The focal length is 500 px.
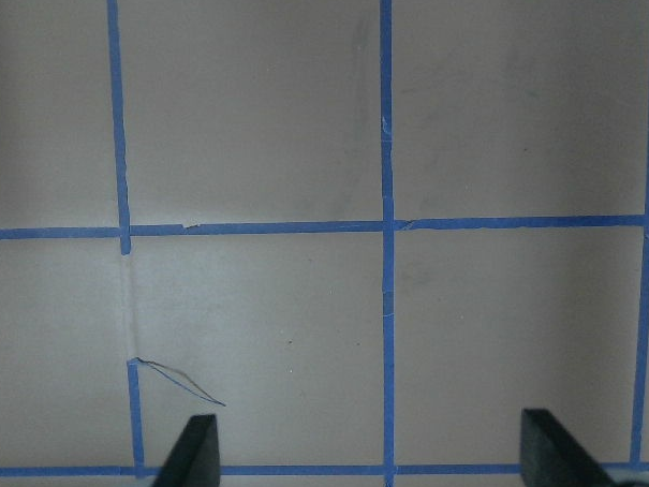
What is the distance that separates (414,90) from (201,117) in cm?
19.4

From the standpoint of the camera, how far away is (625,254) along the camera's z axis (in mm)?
457

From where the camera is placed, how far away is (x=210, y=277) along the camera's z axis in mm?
472

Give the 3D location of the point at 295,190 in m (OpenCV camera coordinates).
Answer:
(-0.027, -0.049, 0.459)

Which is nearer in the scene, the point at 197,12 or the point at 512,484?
the point at 197,12

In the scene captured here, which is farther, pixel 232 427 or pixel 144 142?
pixel 232 427

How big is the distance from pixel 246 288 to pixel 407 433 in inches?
8.29

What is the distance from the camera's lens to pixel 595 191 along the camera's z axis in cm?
45.1

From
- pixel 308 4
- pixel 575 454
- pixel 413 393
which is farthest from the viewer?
pixel 413 393

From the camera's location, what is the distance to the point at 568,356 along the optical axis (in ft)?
1.54

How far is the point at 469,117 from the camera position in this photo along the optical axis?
0.45 meters

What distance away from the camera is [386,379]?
47.8cm

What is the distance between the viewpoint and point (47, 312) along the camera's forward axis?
1.577 ft

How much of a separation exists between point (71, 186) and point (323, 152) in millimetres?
236

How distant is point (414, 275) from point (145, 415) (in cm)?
29.6

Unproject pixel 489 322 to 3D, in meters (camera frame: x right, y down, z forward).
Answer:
(0.155, 0.074, 0.468)

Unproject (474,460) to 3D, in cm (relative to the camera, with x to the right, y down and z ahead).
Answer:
(14.7, 21.2, 48.5)

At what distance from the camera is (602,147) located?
0.45 metres

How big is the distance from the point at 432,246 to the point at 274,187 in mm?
156

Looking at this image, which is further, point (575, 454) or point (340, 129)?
point (340, 129)

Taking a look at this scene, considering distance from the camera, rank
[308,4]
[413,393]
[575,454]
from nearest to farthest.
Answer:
[575,454], [308,4], [413,393]

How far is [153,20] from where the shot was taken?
44.5 centimetres

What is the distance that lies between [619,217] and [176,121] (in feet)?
1.35
